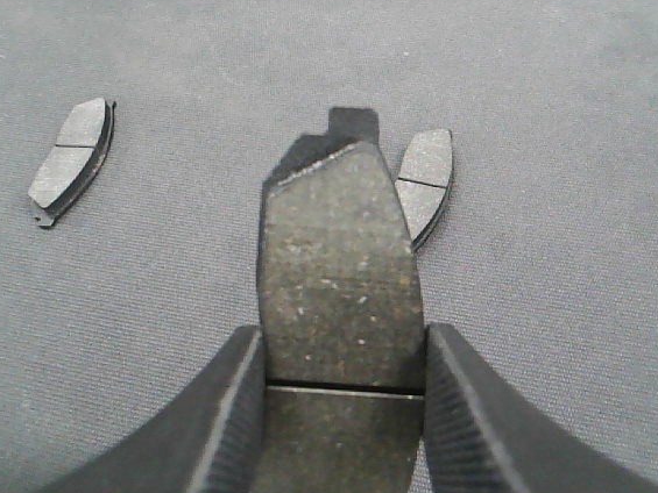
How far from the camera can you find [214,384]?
0.304ft

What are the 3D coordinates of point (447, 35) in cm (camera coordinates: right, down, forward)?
(9.4, -16.8, 45.3)

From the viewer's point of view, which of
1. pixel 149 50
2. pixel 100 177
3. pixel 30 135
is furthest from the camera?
pixel 149 50

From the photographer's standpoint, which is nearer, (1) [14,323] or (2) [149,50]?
(1) [14,323]

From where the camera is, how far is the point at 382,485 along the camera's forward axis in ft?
0.412

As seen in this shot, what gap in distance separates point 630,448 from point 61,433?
29.7cm

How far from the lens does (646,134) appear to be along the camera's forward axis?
1.250 feet

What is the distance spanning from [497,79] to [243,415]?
38.4 centimetres

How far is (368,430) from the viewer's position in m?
0.122

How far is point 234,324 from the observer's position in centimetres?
34.6

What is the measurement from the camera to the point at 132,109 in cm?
44.9

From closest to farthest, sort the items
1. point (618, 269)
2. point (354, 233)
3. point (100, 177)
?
point (354, 233)
point (618, 269)
point (100, 177)

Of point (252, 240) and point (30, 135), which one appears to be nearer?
point (252, 240)

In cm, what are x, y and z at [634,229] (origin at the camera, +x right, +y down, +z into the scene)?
(18.4, -1.0, 34.6)

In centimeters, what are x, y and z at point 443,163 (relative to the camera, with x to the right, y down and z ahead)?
(7.4, -5.4, 37.1)

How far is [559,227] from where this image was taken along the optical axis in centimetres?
35.3

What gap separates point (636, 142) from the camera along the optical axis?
37.9cm

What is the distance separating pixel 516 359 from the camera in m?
0.315

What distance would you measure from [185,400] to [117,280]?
0.999 feet

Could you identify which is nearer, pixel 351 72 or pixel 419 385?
pixel 419 385

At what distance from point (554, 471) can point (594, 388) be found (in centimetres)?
26.3

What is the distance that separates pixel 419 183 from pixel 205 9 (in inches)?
10.75

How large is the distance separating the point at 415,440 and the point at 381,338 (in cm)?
2.3
